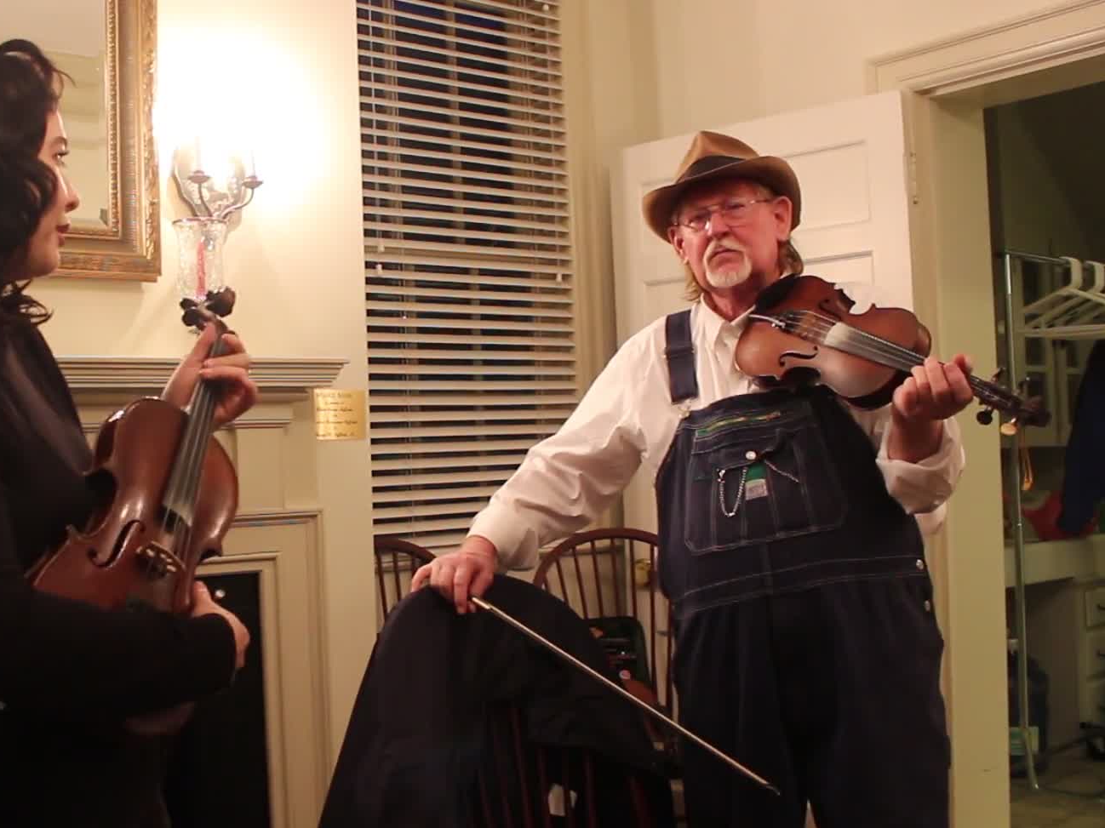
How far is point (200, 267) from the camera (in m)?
2.70
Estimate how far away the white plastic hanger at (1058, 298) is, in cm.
410.9
